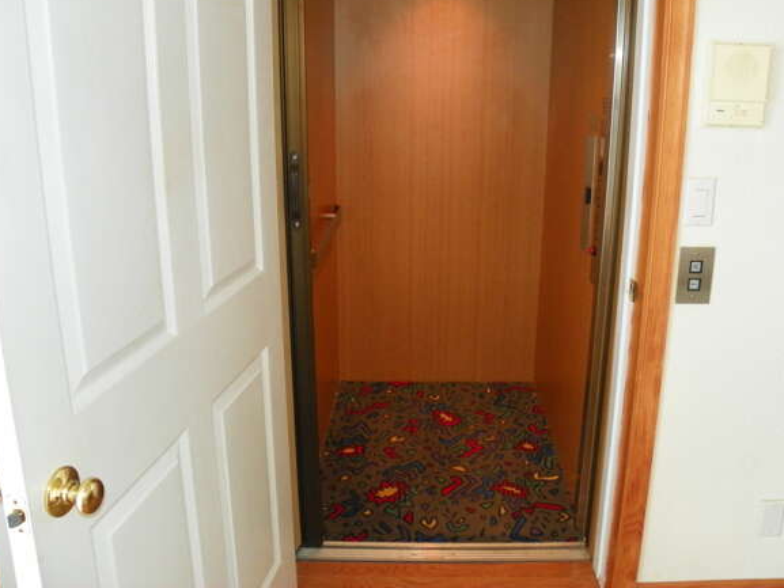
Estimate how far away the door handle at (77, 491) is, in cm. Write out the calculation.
Opposite edges: (44, 492), (104, 492)
Real size ≈ 8.0 cm
Size in pixels = 104 − 44 = 60 px
Focal length ≈ 700 px
Distance from the camera = focal length × real size ÷ size in pixels = 700 × 8.0 ÷ 60 = 93.3 cm
